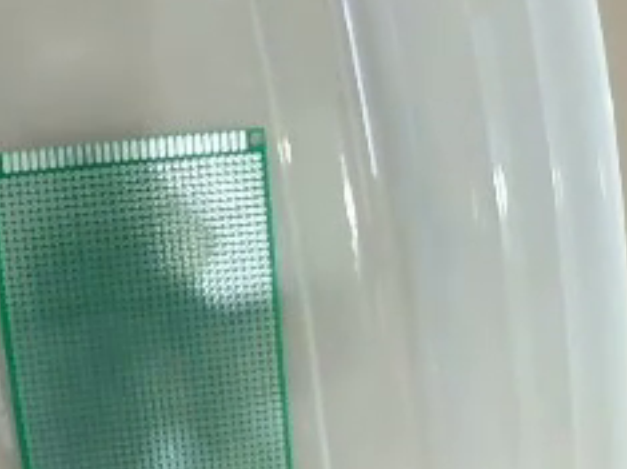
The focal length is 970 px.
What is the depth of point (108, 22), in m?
0.26
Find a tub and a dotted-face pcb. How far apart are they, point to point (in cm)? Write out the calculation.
Tub: at (582, 150), depth ≈ 18.8 cm
Dotted-face pcb: at (142, 339), depth ≈ 28.1 cm
Difference across the image ≈ 10.7 cm
Depth difference = 28.1 − 18.8 = 9.3 cm
Straight-line distance = √(difference across the image² + depth difference²) = √(10.7² + 9.3²) = 14.2 cm
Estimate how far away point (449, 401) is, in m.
0.29
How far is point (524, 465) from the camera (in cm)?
24.6
